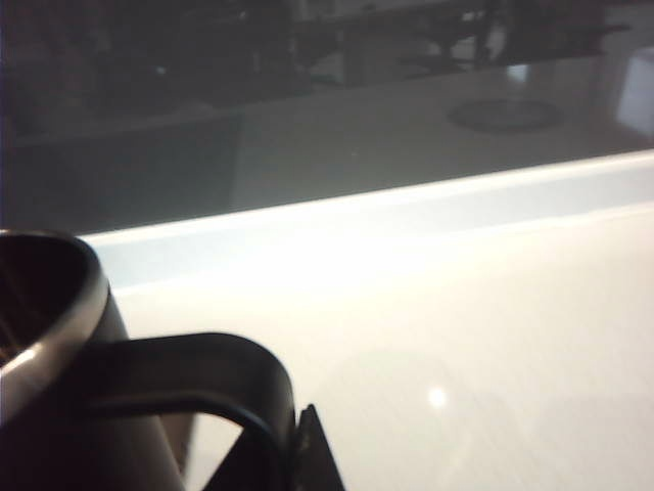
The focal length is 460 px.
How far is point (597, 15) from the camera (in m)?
0.391
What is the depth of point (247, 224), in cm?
41.7
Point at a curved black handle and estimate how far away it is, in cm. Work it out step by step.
Location: (223, 375)
Edge pixels: (85, 412), (293, 412)
Apparent size = 293 − 85 = 208 px
Actual size ≈ 3.4 cm
Depth = focal length × actual size ÷ apparent size = 460 × 3.4 ÷ 208 = 7.5 cm
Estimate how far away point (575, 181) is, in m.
0.439
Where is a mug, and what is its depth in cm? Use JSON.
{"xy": [85, 391], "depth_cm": 7.4}
